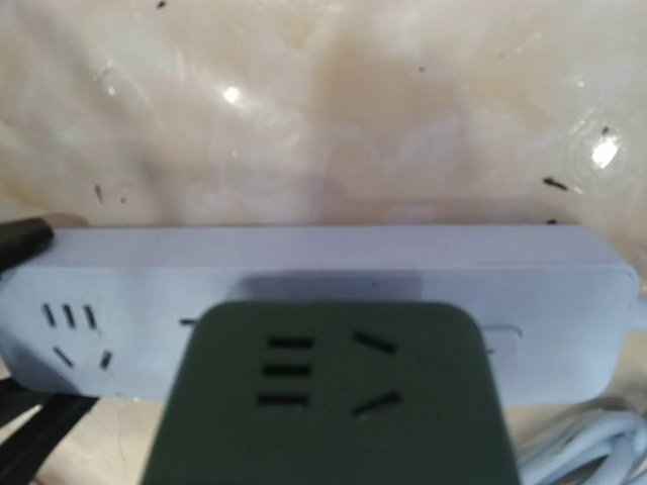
pixel (x=267, y=43) distance to camera: 124 mm.
sensor-to-pixel (x=189, y=69) distance: 128 mm.
pixel (x=267, y=43) to pixel (x=189, y=69) straight line: 21 mm.
pixel (x=510, y=295) distance from viewpoint: 115 mm.
camera-nearest of pixel (x=55, y=228) and pixel (x=412, y=443): Pixel (x=412, y=443).
pixel (x=543, y=152) z-depth: 130 mm.
